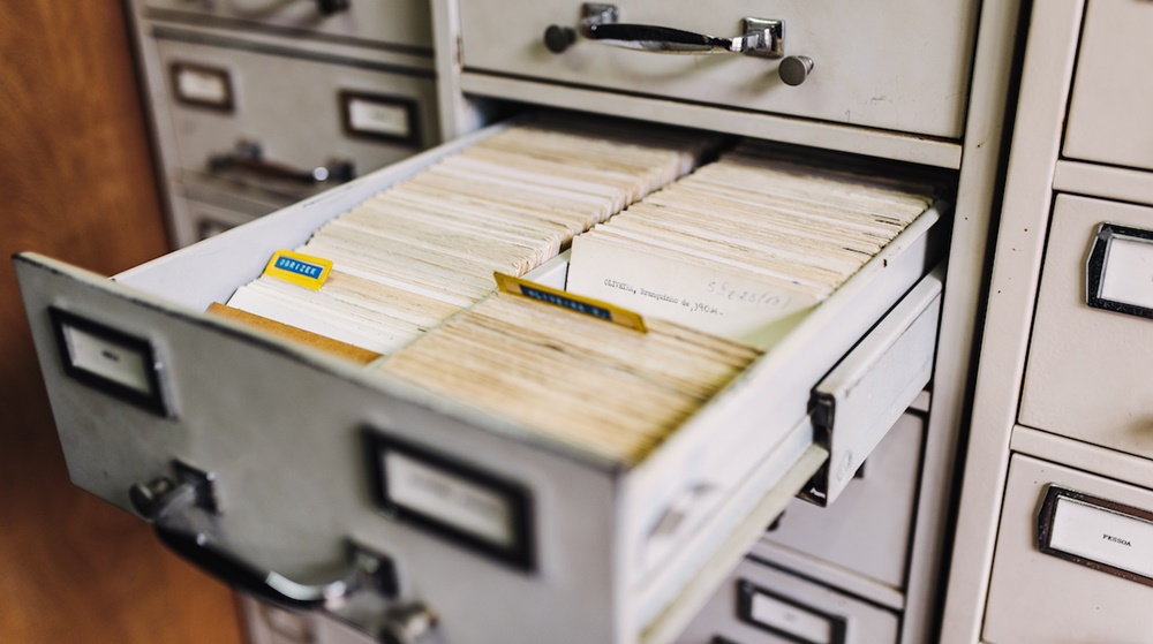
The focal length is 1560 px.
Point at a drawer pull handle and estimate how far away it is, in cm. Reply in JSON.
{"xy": [197, 548], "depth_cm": 73.1}
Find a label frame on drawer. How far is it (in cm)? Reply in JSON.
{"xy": [460, 483], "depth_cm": 63.8}
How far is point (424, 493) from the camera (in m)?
0.65
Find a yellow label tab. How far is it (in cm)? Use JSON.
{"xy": [571, 302], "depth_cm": 75.5}
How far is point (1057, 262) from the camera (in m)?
0.81
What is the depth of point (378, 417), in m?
0.65
